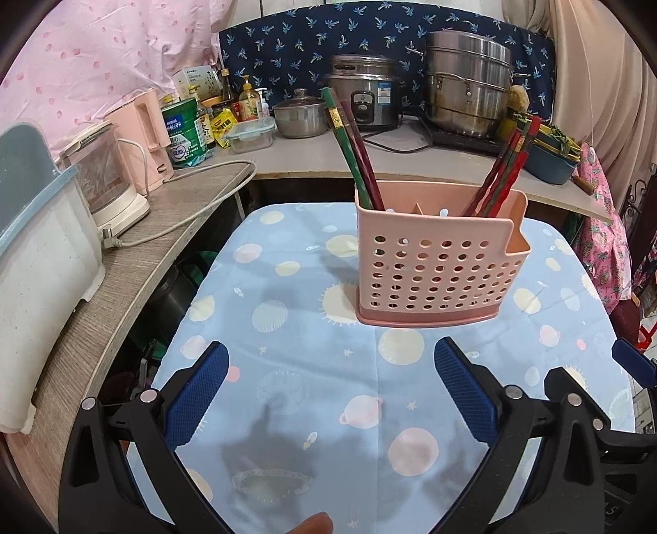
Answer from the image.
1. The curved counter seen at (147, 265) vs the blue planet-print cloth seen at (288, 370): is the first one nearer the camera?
nope
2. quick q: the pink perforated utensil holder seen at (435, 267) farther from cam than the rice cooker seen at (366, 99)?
nope
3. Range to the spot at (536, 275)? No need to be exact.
about 12 inches
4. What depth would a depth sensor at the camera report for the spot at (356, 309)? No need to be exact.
about 12 inches
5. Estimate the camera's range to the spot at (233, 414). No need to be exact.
about 8 inches
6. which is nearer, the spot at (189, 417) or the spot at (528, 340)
the spot at (189, 417)
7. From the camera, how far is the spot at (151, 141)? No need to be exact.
about 17 inches
